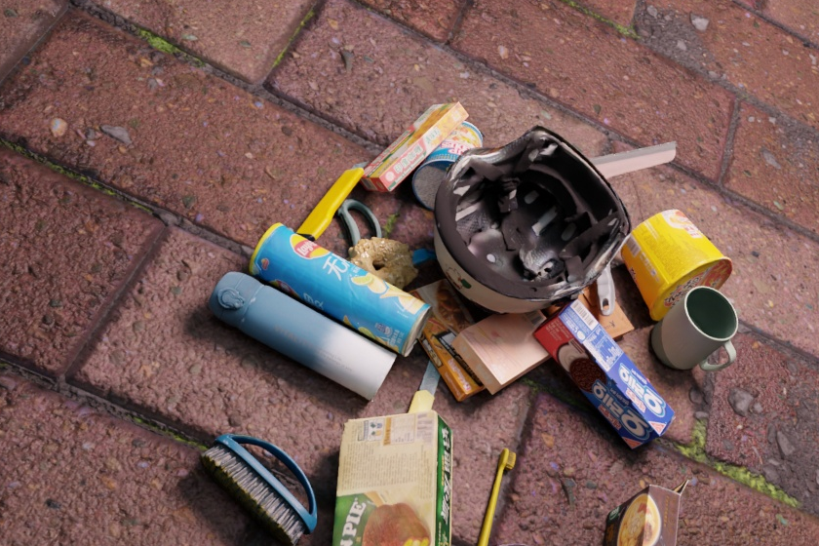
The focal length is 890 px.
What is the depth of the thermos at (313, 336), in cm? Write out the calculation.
Edges: (214, 286), (384, 378)
True size across the view ≈ 22.7 cm
Size in pixels = √((384 - 214)² + (378 - 286)²) = 193 px
Distance from the camera = focal length × true size / size in pixels = 890 × 22.7 / 193 = 104.7 cm
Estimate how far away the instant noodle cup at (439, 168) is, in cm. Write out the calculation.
Edges: (474, 124), (415, 199)
True size across the view ≈ 13.2 cm
Size in pixels = √((474 - 415)² + (199 - 124)²) = 95 px
Distance from the camera = focal length × true size / size in pixels = 890 × 13.2 / 95 = 123.7 cm
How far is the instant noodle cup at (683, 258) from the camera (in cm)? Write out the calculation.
Edges: (645, 303), (730, 259)
True size across the view ≈ 13.8 cm
Size in pixels = √((730 - 645)² + (303 - 259)²) = 96 px
Distance from the camera = focal length × true size / size in pixels = 890 × 13.8 / 96 = 127.9 cm
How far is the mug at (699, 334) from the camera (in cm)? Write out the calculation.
Edges: (652, 329), (737, 329)
True size across the view ≈ 11.8 cm
Size in pixels = 737 - 652 = 85 px
Distance from the camera = focal length × true size / size in pixels = 890 × 11.8 / 85 = 123.6 cm
